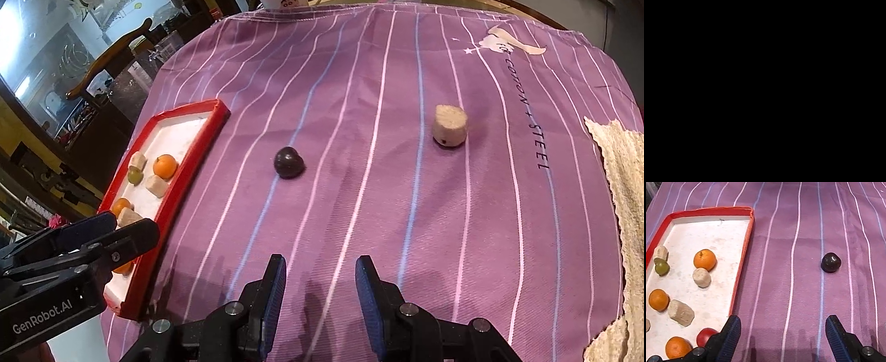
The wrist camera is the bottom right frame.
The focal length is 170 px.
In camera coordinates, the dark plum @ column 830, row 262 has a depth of 8.8 inches.
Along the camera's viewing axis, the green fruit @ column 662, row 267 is 8.9 inches out.
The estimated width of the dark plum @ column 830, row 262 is 1.2 inches.
